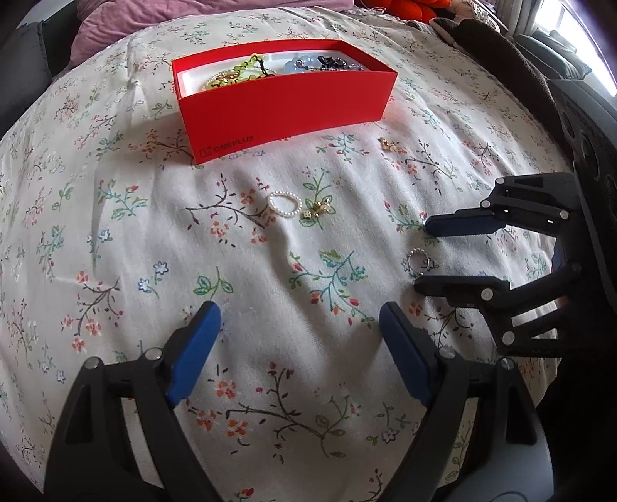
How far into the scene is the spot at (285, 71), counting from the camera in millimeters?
From where the picture was taken, the spot at (285, 71) is about 161mm away.

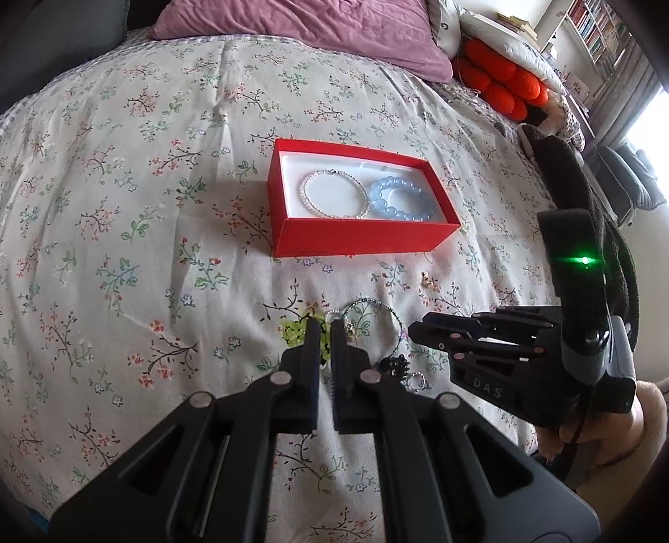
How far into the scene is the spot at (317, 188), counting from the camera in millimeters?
From where the picture was taken, the spot at (317, 188) is about 224mm away.

